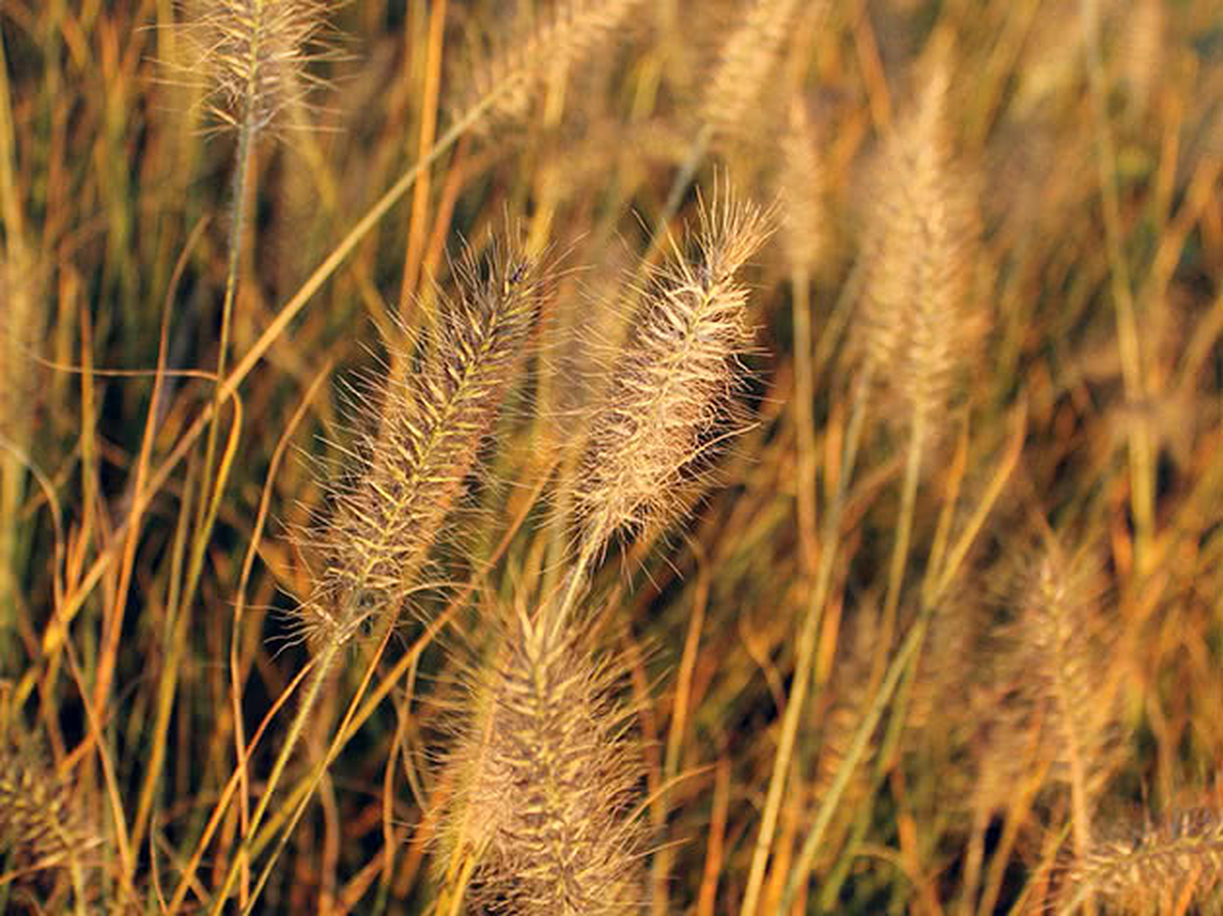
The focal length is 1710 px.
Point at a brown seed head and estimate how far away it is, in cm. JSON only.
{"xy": [919, 261], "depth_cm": 50.3}
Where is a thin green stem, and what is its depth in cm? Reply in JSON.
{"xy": [901, 536], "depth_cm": 50.4}
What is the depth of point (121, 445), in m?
0.592
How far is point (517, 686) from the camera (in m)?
0.368
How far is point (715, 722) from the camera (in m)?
0.566
